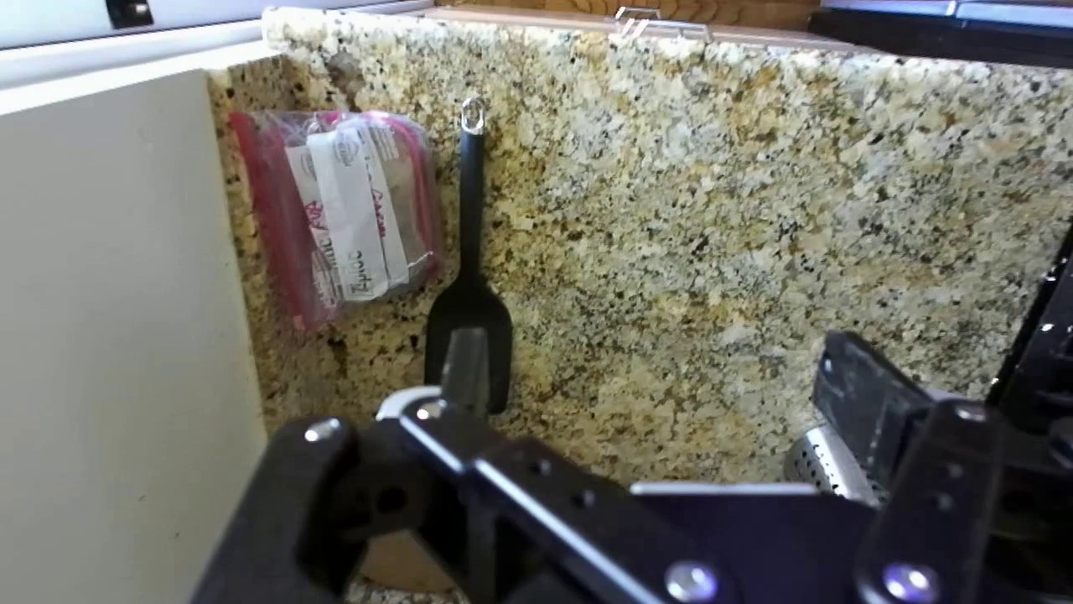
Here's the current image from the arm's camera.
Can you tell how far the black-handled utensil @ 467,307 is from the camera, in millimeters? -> Around 662 mm.
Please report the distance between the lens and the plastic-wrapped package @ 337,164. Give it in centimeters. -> I'd estimate 52.1 cm.
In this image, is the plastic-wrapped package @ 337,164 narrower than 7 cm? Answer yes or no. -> no
